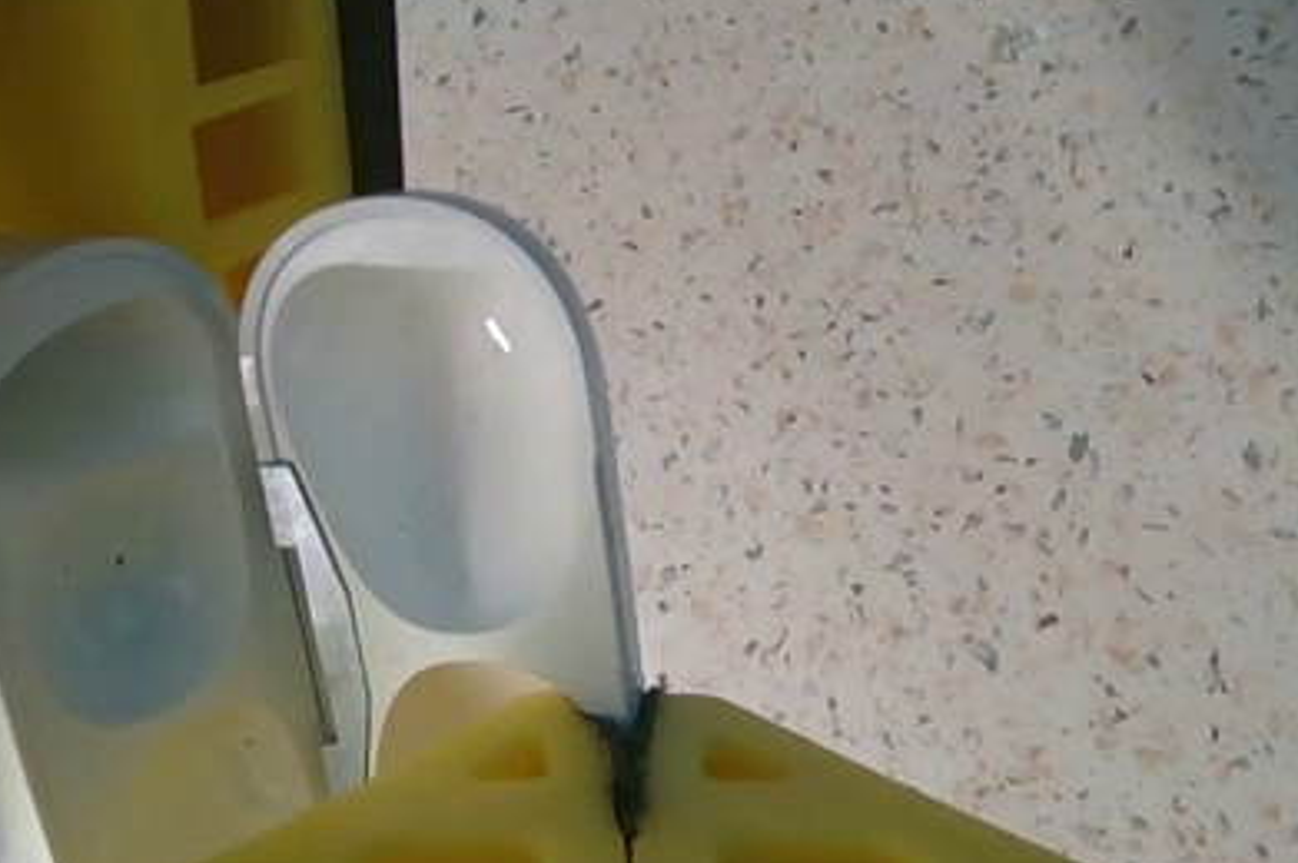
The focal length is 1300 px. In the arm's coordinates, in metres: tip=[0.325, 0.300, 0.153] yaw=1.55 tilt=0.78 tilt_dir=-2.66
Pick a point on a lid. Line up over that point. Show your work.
Lid: pixel (439, 423)
Going straight down, the gripper lands at: (996, 642)
Gap right in the image ≈ -0.008 m
Gap up in the image ≈ 0.024 m
Image right, in the arm's axes = (cos(yaw), sin(yaw)) = (cos(1.55), sin(1.55)) = (0.021, 1.000)
Image up, in the arm's axes = (-sin(yaw), cos(yaw)) = (-1.000, 0.021)
Move = gap right × image right + gap up × image up = -0.008 × (0.021, 1.000) + 0.024 × (-1.000, 0.021) = (-0.024, -0.007) m
New position = tip + move = (0.325, 0.300) + (-0.024, -0.007) = (0.301, 0.293) m
Distance to move = √((-0.024)² + (-0.007)²) = 0.025 m
Lined up before the move (within 0.02 m)? 0.025 ≥ 0.02, so no
